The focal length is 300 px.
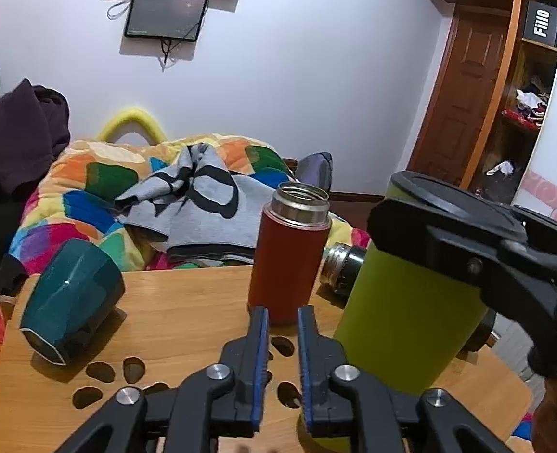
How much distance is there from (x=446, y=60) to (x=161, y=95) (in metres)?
2.230

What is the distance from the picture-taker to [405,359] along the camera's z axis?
10.6cm

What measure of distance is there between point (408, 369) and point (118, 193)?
0.740 m

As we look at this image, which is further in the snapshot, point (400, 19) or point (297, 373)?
point (400, 19)

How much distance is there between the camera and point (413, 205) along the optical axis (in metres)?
0.081

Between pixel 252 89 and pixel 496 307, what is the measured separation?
1824mm

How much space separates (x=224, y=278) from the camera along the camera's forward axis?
1.079ft

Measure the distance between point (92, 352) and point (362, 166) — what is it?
2.379m

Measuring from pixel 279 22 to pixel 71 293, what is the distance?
1.825m

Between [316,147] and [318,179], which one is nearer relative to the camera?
[318,179]

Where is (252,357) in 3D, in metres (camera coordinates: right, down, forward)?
(-0.008, 0.040, 0.085)

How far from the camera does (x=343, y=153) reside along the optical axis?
2191 millimetres

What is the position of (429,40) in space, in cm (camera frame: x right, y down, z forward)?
(125.9, -160.2, 190.6)

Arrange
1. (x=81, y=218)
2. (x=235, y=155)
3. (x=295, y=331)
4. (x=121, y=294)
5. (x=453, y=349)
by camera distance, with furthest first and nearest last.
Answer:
(x=235, y=155)
(x=81, y=218)
(x=295, y=331)
(x=121, y=294)
(x=453, y=349)

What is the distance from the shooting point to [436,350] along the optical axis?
0.101m

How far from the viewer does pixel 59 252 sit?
19.2 cm

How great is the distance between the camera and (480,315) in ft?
0.305

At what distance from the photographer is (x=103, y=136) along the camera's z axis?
55.70 inches

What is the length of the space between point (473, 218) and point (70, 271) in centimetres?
24.8

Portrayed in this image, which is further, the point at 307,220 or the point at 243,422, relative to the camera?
the point at 307,220

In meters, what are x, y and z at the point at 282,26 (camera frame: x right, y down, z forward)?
(0.014, -1.211, 1.495)

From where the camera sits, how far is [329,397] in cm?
6.8

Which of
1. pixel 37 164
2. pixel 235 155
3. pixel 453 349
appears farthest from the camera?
pixel 235 155
